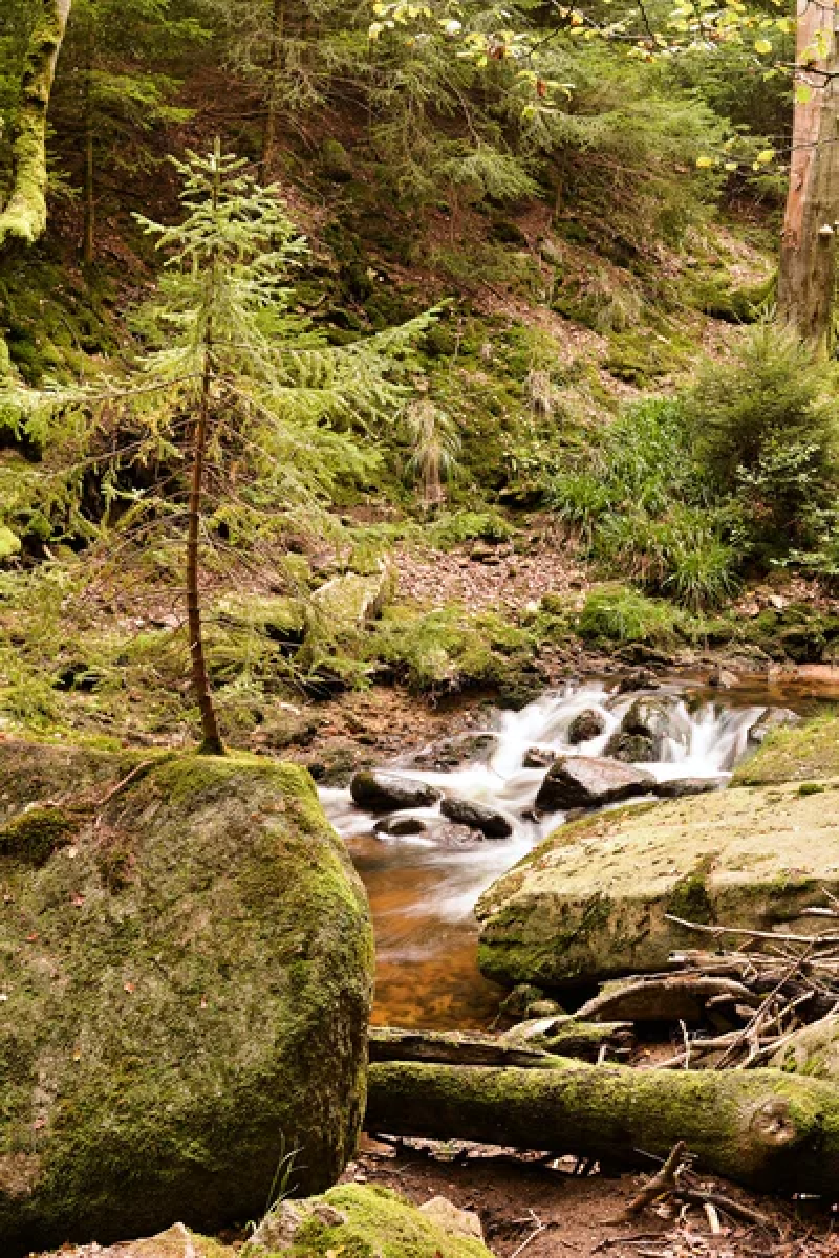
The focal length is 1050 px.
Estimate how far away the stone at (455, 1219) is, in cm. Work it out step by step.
Edges: (419, 1206), (484, 1238)
True span ≈ 19.5 cm
Span in the image = √((484 - 419)² + (1238 - 1206)²) = 72 px
Distance = focal length · true span / span in the image = 1050 · 19.5 / 72 = 284.4 cm
